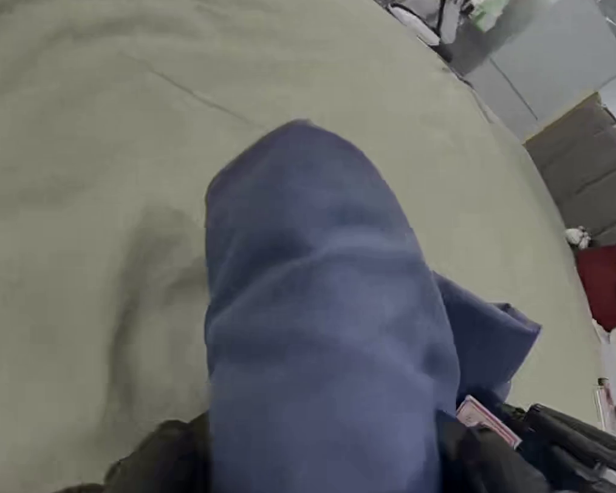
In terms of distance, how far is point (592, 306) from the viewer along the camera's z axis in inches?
24.29

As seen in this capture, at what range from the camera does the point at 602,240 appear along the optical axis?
2.446 feet

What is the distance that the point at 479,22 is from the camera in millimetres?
2610

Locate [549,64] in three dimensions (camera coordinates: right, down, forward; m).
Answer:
(2.117, -1.686, 2.325)

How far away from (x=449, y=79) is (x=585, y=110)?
737 millimetres

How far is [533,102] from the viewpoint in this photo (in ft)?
8.707

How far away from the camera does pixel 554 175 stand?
935 millimetres

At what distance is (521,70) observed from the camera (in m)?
2.457

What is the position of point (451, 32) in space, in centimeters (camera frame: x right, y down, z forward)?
(117.4, -183.4, 240.8)

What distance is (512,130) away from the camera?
9.629 ft

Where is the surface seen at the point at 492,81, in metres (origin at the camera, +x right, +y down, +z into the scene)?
(1.639, -1.528, 2.628)

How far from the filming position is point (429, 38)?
235.4 cm

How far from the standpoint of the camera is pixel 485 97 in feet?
9.060
